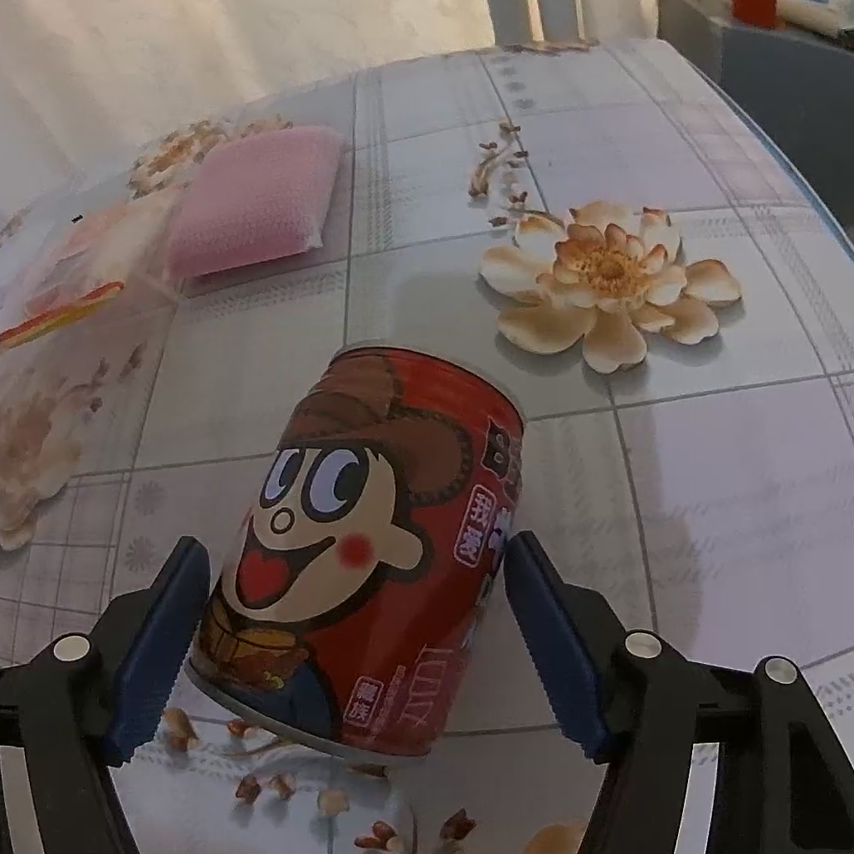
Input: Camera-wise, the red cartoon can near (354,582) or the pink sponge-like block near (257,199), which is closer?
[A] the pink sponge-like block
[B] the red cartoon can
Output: B
